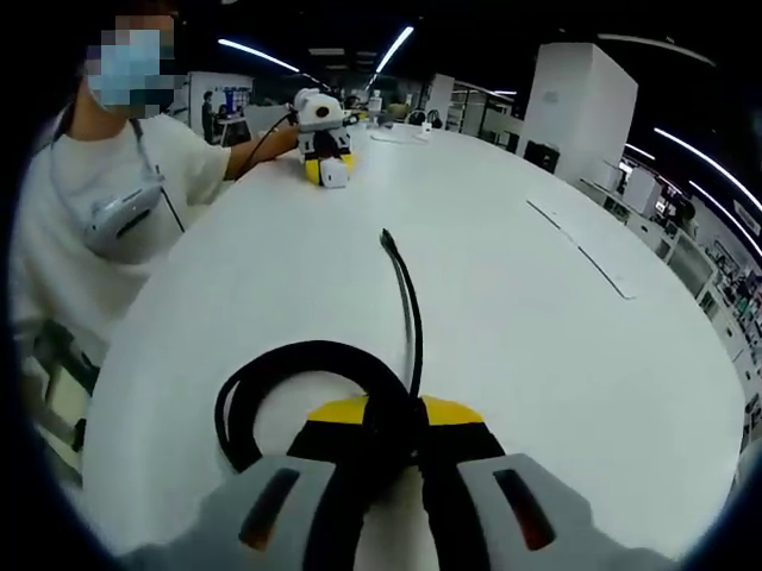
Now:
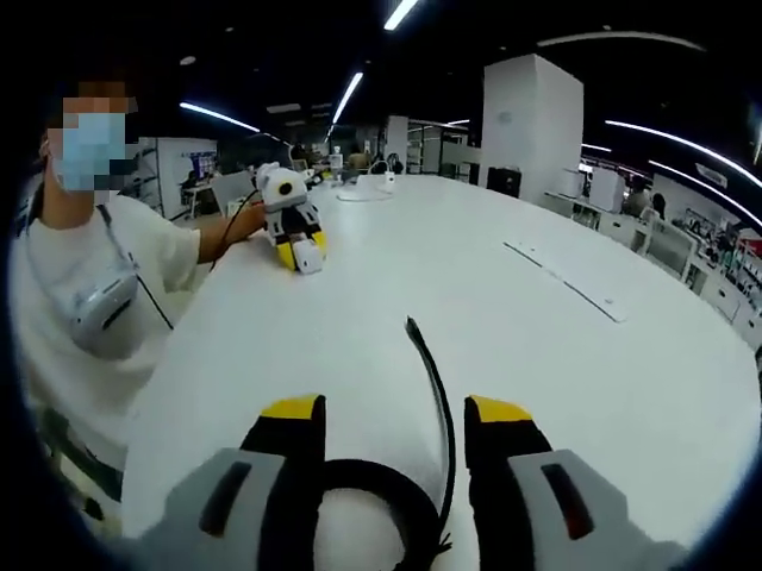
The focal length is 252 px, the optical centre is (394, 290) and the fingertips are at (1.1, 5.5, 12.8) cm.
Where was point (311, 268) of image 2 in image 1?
[335, 183]
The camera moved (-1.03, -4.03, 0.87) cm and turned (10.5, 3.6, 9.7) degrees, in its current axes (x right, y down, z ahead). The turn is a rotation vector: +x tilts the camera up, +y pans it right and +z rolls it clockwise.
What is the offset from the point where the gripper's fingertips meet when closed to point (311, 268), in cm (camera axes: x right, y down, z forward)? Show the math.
Same point in image 1: (335, 183)
Lens distortion: too large to triangulate
Estimated depth ≈ 34.7 cm
Right of the camera ≈ -11.9 cm
Down from the camera ≈ -3.2 cm
From the fingertips = (right, down, depth) − fingertips = (-11.9, -3.2, 34.7) − (1.1, 5.5, 12.8) = (-13.0, -8.7, 21.9) cm
Is that point where the fingertips would close? no
